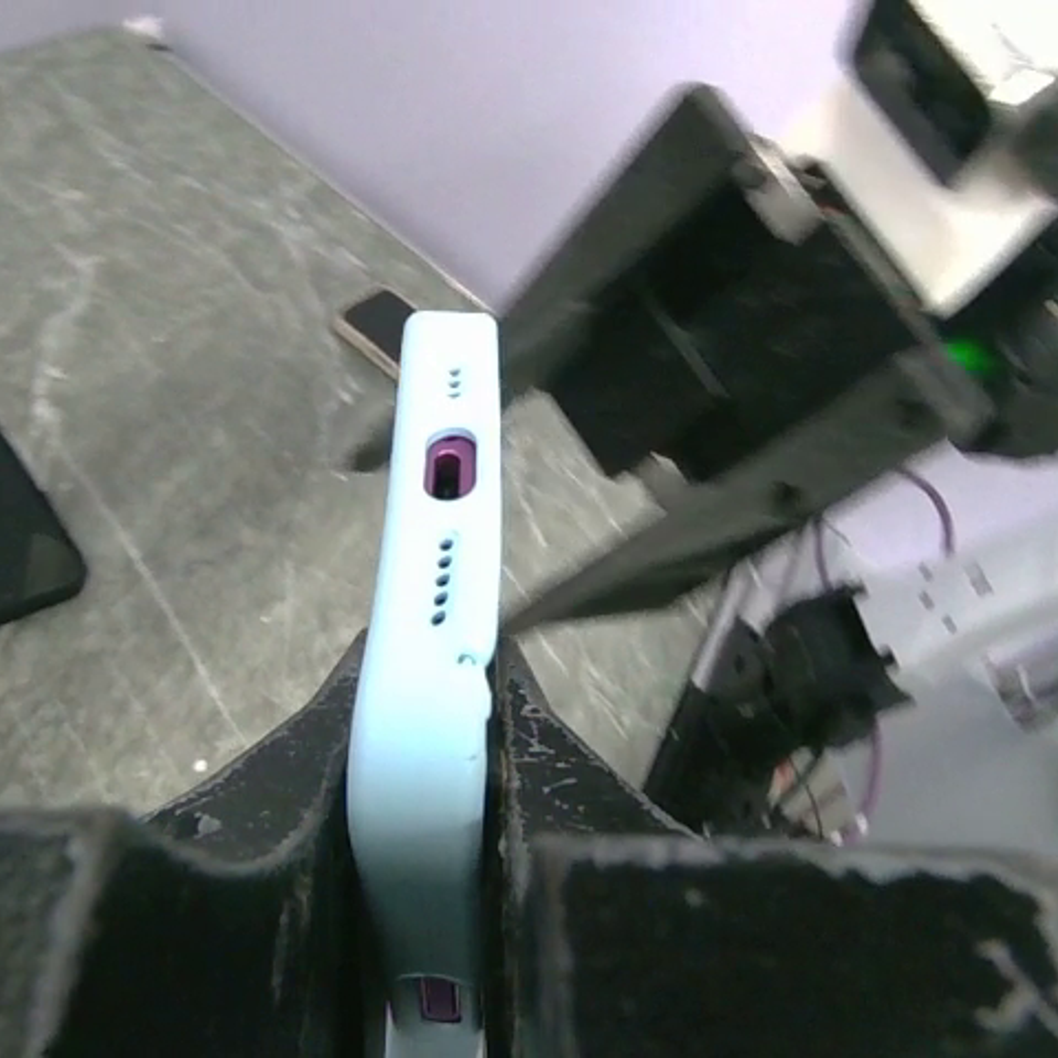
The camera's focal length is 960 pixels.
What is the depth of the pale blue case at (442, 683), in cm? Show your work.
True span: about 1.2 cm
Opposite edges: (360, 680), (488, 686)
Span in pixels = sqrt((488 - 360)^2 + (686 - 680)^2) = 128 px
Distance = focal length * true span / span in pixels = 960 * 1.2 / 128 = 9.0 cm
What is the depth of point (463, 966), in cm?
3.2
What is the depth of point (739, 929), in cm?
3.3
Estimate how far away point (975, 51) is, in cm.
18.2
